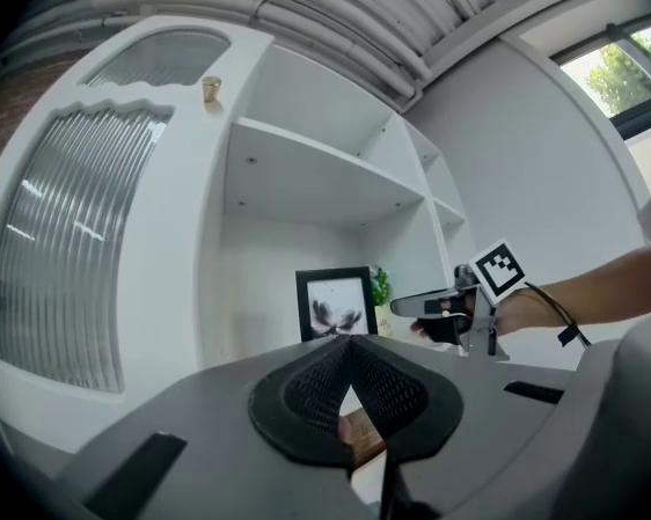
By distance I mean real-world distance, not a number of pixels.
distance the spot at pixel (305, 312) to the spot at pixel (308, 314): 0.006 meters
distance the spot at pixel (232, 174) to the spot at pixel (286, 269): 0.229 meters
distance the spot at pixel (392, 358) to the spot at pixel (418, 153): 0.745 meters
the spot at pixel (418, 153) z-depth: 0.555 meters
